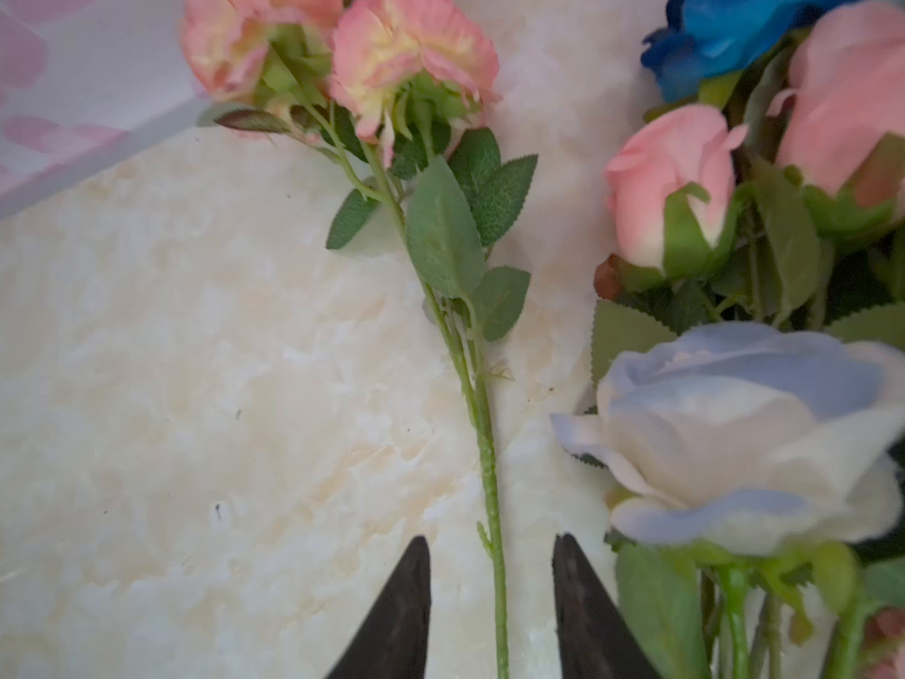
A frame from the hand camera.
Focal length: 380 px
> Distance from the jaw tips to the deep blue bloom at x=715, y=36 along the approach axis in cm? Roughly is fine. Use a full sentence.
Ignoring sideways offset, the deep blue bloom at x=715, y=36 is ahead of the fingertips along the approach axis by 11cm.
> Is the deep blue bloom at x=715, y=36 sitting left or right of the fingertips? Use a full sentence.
To reach the deep blue bloom at x=715, y=36, the hand has to go right.
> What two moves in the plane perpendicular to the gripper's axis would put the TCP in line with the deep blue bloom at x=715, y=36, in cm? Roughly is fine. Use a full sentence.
Aligning the claw with the deep blue bloom at x=715, y=36 in gripper coordinates takes 8cm to the right and 12cm up.
